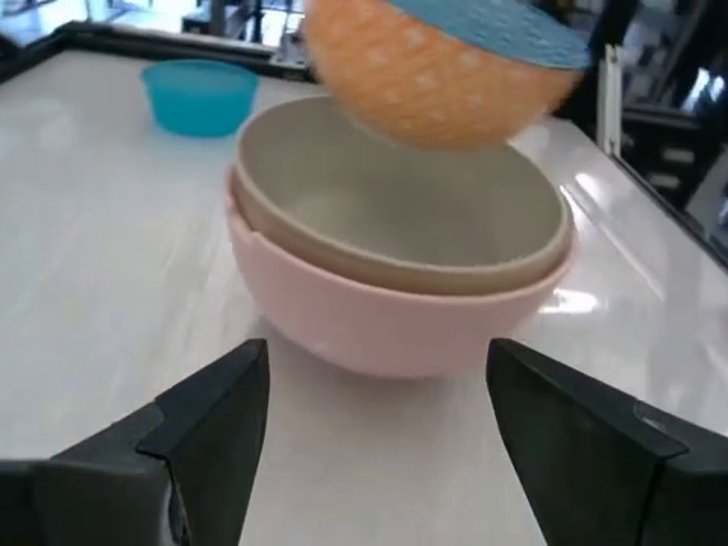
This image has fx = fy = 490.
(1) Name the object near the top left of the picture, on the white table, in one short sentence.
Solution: It is a small blue bowl.
(2) camera distance: the point at [566, 401] less than the grey-beige bowl seen at [405, 228]? (yes/no)
Solution: yes
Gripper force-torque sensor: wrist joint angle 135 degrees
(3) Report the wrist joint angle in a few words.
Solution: 135 degrees
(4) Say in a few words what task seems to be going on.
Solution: Stacking or nesting bowls.
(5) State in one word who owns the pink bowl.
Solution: Unknown
(6) What's the z-distance of the point at [458, 322] from the camera, in cm? Tell me briefly.
Solution: Approximately 20.2 cm.
(7) What's the camera's distance to the point at [595, 65], in cm? Answer in a sentence.
Solution: It's roughly 68.2 cm from the lens.
